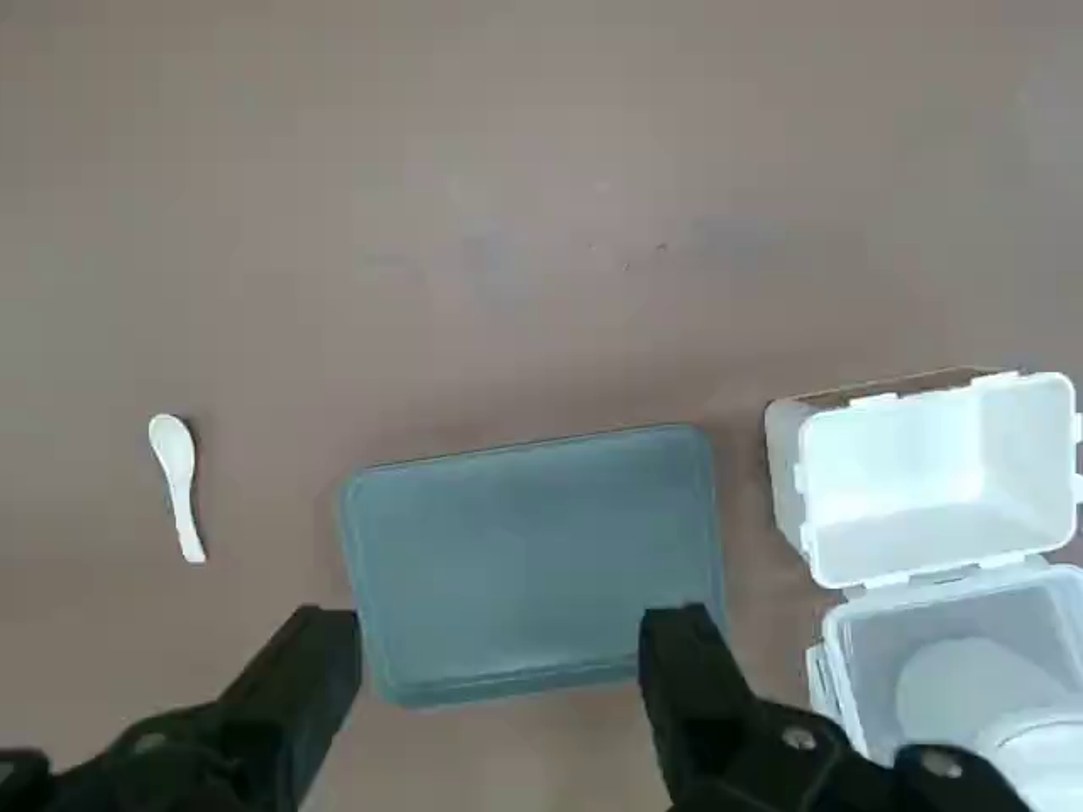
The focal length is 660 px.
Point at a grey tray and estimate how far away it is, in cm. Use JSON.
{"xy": [533, 559], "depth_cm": 62.7}
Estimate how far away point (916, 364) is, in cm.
60.3
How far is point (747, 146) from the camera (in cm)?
56.4
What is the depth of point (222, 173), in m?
0.561
